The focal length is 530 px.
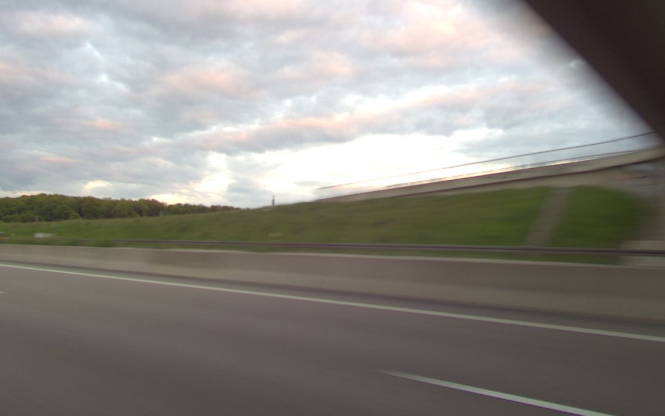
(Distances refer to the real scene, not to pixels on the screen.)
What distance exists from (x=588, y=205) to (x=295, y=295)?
26.5m

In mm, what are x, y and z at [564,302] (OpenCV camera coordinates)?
(3884, 1534, 8987)

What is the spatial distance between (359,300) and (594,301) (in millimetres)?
4317

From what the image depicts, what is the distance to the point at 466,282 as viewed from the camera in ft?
33.4

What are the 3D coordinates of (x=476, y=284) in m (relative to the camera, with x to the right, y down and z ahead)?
(2.70, 1.40, 10.06)

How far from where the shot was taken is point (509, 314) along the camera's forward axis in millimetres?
9102

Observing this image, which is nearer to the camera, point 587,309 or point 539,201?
point 587,309

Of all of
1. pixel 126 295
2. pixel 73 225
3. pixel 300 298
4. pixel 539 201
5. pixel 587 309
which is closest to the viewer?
pixel 587 309

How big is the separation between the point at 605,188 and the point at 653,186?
2569mm

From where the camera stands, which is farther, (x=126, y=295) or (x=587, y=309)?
(x=126, y=295)

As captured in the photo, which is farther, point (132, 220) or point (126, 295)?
point (132, 220)

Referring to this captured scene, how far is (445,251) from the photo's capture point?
98.5ft

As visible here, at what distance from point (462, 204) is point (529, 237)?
24.9 ft

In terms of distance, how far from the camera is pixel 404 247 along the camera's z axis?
31.6m

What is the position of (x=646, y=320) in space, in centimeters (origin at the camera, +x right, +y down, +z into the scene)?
(474, 166, 816)

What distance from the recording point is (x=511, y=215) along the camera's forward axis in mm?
34675

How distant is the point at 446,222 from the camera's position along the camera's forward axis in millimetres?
37105

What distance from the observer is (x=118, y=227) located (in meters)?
66.5

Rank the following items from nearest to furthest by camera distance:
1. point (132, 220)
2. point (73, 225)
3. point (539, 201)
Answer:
point (539, 201) < point (132, 220) < point (73, 225)

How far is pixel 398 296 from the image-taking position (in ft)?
35.7

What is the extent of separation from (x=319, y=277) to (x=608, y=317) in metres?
6.16

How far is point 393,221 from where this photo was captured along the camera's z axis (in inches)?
1590

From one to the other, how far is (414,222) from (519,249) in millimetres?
12070
